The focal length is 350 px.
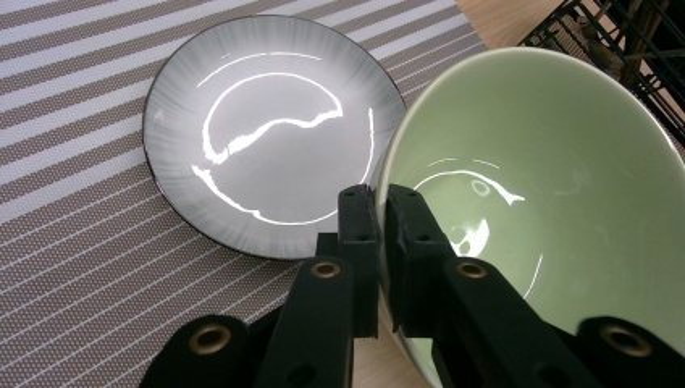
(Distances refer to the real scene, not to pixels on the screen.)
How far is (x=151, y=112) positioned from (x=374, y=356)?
21.8cm

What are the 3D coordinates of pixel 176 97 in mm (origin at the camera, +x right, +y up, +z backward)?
(-111, 65, -234)

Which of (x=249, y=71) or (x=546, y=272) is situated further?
(x=249, y=71)

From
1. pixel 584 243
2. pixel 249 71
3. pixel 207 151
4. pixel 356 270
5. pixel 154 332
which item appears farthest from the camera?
pixel 249 71

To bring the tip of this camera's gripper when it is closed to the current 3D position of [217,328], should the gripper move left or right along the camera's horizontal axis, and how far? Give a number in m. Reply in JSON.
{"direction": "left", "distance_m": 0.031}

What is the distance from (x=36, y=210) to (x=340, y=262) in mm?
234

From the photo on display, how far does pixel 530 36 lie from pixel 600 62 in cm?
7.8

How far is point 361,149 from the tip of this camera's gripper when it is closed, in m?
0.164

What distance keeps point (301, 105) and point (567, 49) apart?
295 millimetres

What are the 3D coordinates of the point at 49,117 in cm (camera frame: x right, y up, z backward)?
(-19.3, 5.1, -22.8)

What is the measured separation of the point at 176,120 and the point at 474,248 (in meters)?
0.202

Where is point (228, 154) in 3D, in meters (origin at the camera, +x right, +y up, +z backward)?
(-0.081, 0.029, -0.246)

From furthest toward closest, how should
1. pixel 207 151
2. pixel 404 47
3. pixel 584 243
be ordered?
pixel 404 47 → pixel 207 151 → pixel 584 243

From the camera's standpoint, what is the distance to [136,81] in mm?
249

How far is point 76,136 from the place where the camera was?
23.0 cm

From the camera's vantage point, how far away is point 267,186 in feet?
0.814

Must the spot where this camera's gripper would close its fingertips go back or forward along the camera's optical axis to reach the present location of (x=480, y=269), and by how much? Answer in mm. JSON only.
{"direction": "back", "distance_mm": 43}

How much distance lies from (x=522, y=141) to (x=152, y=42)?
0.855 feet

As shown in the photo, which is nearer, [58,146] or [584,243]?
[584,243]

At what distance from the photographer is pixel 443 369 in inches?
2.84

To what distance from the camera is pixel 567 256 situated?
0.171 meters

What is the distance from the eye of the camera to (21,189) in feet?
0.702

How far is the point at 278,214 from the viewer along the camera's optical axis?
0.244 m

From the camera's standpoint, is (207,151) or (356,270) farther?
(207,151)

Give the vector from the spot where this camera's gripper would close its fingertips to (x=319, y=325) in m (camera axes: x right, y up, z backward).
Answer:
(-0.014, -0.014, 0.057)

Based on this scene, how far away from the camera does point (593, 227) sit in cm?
16.5

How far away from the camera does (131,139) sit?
238 mm
